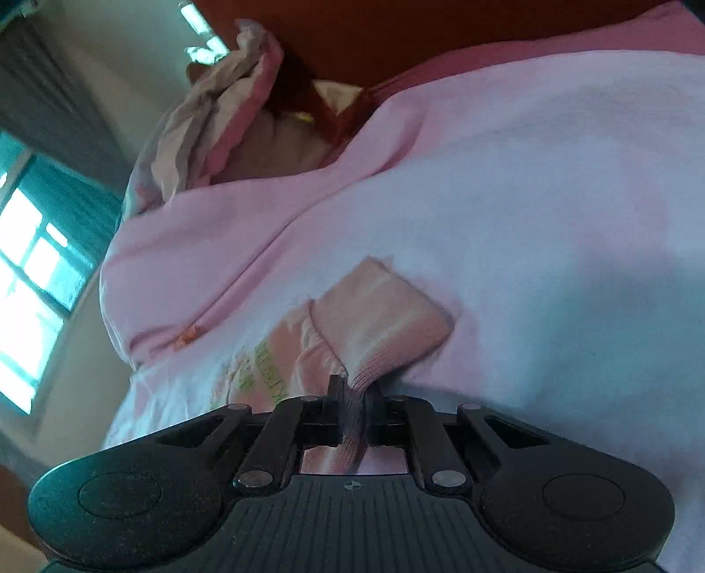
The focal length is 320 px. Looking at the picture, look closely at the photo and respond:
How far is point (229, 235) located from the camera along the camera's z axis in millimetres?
403

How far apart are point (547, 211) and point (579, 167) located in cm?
3.5

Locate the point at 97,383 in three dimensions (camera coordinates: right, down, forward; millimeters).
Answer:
(-1411, 445, 1434)

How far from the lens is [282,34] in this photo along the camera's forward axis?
1.425ft

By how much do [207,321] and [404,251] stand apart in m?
0.306

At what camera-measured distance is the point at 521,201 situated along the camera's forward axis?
5.92 inches

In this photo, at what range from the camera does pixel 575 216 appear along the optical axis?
120 mm

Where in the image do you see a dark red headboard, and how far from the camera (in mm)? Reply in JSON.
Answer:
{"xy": [396, 35], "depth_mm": 341}

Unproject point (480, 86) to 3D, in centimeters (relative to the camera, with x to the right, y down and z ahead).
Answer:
(12.3, -20.0, 23.6)

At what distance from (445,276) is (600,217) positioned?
8.5 centimetres

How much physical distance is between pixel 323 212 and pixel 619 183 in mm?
276

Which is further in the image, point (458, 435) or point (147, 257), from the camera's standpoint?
point (147, 257)

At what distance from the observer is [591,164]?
123 mm

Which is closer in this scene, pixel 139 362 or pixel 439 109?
pixel 439 109

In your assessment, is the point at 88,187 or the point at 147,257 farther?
the point at 88,187

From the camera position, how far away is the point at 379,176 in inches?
11.26

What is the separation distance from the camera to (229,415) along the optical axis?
82 mm

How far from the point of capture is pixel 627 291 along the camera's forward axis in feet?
0.287

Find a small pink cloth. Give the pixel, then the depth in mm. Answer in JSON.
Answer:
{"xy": [383, 321], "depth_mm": 149}
